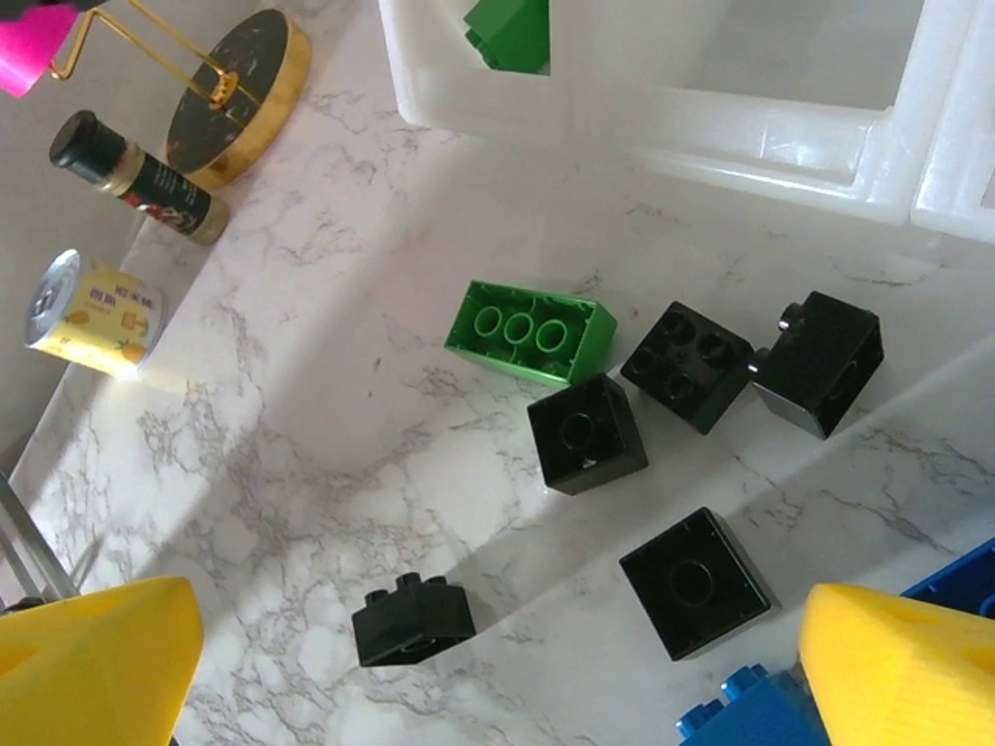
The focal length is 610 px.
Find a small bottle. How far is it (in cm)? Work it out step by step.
Location: (87, 148)
Edge pixels: (129, 203), (154, 158)
Size in the image = sqrt((154 - 129)^2 + (203 - 158)^2) = 51 px
Physical size: about 3.4 cm
Distance from the camera = focal length * physical size / size in the image = 610 * 3.4 / 51 = 40.7 cm
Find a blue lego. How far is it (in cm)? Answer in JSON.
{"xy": [768, 711], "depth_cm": 14.6}
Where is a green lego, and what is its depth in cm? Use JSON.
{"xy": [544, 338], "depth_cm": 23.5}
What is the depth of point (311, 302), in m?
0.359
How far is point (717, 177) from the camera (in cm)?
20.5
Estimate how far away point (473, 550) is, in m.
0.243
